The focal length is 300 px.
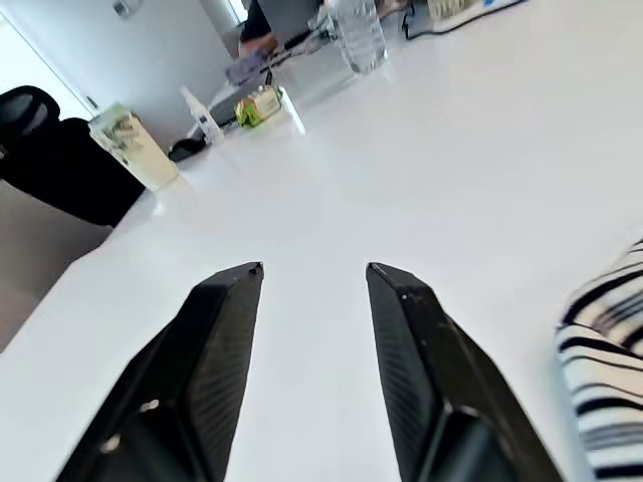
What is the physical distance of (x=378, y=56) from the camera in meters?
0.469

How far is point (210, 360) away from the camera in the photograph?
5.9 cm

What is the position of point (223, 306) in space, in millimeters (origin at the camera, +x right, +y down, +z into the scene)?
(-22, 11, 68)

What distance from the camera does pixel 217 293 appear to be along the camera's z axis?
0.233 feet

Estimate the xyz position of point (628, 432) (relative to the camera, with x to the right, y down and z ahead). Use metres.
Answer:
(0.087, 0.050, 0.084)

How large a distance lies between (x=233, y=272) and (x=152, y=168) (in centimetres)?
63.1

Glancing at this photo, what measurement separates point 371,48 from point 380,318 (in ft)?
1.657

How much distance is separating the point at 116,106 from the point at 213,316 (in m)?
0.665

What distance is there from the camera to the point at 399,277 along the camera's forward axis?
0.079 meters

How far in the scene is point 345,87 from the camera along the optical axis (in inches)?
18.30

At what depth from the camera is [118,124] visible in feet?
1.809

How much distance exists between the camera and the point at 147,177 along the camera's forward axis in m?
0.604

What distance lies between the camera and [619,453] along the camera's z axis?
0.083m

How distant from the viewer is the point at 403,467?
6.5 cm

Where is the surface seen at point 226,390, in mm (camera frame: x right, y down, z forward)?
(-21, 29, 66)

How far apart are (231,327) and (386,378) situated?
0.131 ft
